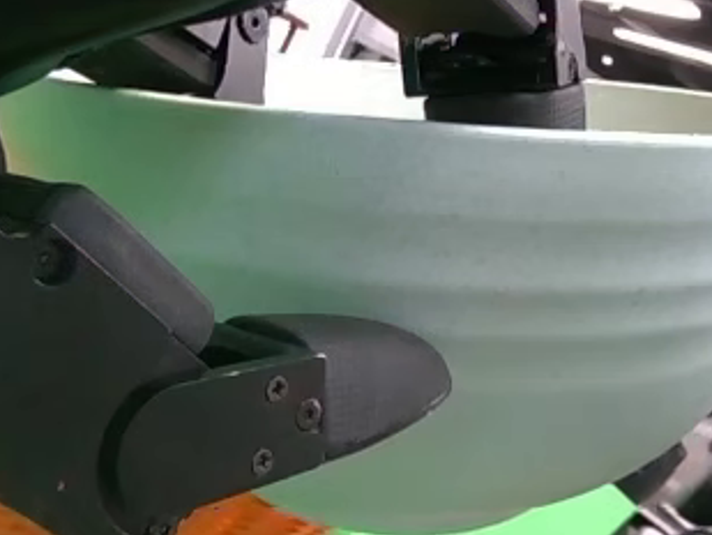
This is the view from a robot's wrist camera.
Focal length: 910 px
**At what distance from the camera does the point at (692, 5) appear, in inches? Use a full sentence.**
Looking through the camera, the point at (692, 5) is about 236.5 in away.

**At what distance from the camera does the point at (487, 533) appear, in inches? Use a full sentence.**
Looking through the camera, the point at (487, 533) is about 23.5 in away.

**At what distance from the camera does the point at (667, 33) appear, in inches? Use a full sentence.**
Looking through the camera, the point at (667, 33) is about 242.2 in away.

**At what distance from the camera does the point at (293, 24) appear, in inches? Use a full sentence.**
Looking through the camera, the point at (293, 24) is about 49.7 in away.

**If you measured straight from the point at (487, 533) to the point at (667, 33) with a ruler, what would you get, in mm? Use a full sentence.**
As the crow flies, the point at (487, 533) to the point at (667, 33) is 6234 mm.

